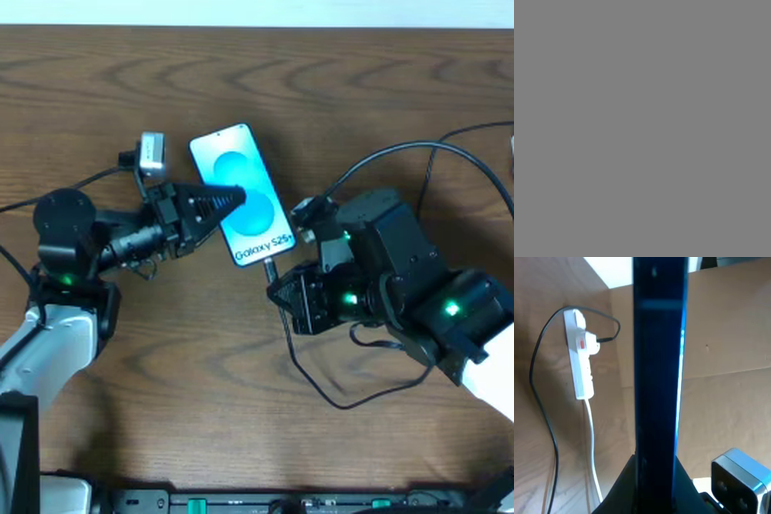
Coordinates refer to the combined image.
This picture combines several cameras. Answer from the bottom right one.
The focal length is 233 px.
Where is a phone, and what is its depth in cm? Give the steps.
Pixel: (657, 364)
Opposite edges: (635, 385), (680, 385)
Span in pixels = 680 - 635 = 45 px
True span: about 1.1 cm
Depth = focal length * true span / span in pixels = 233 * 1.1 / 45 = 5.7 cm
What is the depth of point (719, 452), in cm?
93.7
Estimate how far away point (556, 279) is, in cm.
51.5
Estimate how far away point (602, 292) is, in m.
0.863
